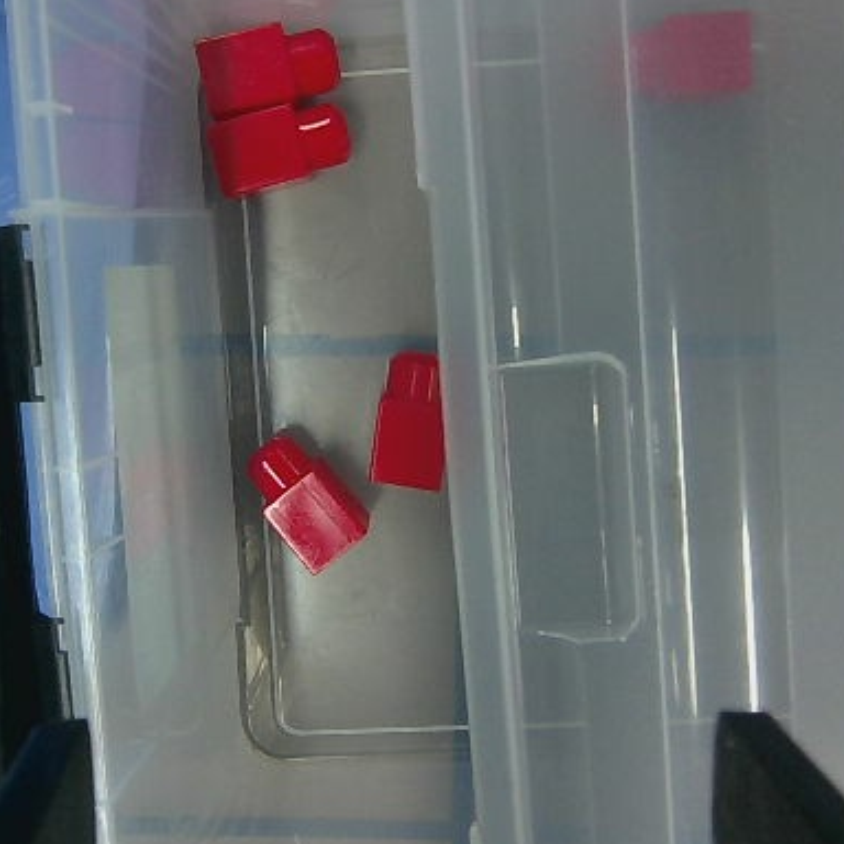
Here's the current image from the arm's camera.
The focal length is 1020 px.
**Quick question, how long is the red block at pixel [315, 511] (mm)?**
58

